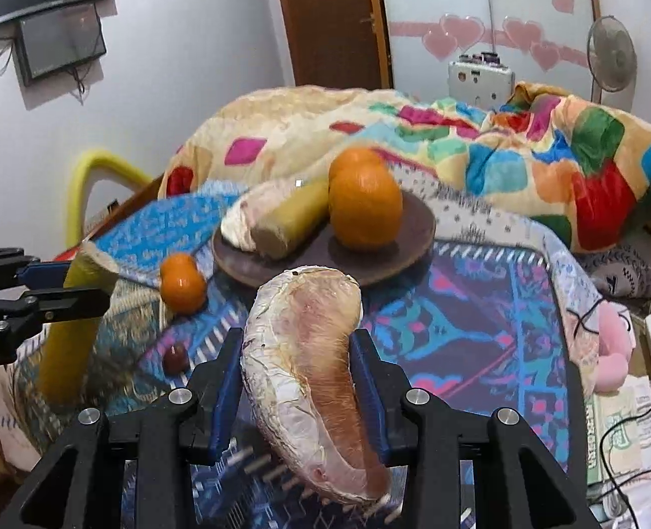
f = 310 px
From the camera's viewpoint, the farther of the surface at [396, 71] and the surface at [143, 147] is the surface at [396, 71].
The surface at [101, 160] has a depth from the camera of 102.0 cm.
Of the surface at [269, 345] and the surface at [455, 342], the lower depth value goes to the surface at [269, 345].
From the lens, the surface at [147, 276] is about 26.6 cm away.
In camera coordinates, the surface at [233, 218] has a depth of 27.1 cm.
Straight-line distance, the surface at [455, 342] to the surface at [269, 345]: 12.4 cm.
